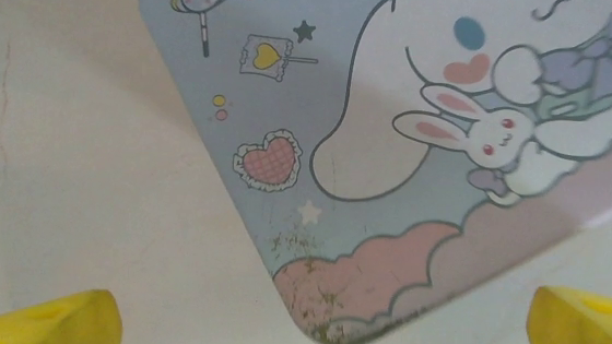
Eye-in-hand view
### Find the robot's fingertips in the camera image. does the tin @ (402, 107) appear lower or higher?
higher

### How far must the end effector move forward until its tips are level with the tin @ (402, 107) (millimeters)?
about 25mm

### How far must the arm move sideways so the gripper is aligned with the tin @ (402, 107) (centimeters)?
right: 1.8cm

